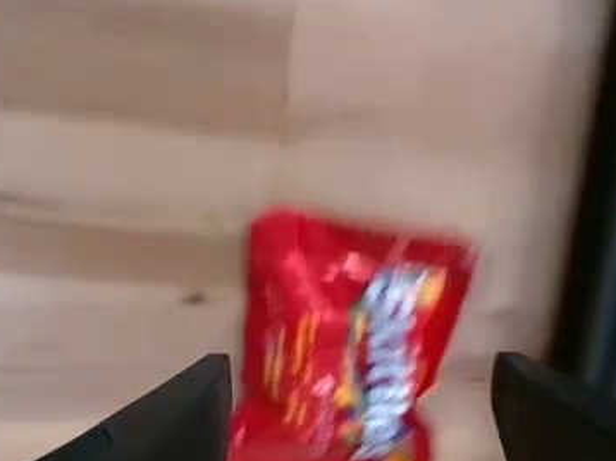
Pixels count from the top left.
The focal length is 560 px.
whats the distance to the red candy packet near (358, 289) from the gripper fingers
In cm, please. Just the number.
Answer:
6.3
